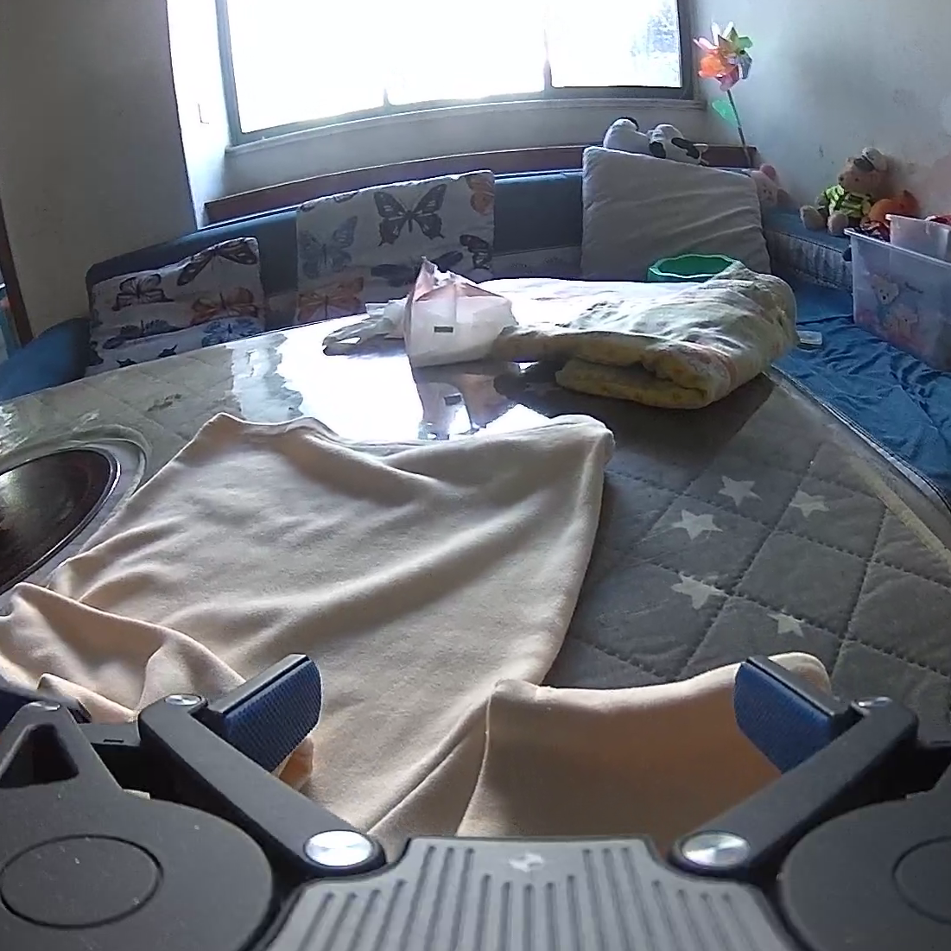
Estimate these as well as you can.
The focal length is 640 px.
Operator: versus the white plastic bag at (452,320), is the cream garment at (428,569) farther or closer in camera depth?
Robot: Closer
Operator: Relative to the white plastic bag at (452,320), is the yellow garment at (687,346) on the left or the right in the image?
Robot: Right
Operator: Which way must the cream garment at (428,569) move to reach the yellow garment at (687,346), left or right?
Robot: Right
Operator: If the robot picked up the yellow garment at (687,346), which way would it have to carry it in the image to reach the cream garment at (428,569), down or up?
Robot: Down
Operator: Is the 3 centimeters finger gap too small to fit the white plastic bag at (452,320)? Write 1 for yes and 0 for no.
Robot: 1
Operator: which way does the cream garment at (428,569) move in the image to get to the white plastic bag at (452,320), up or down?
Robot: Up
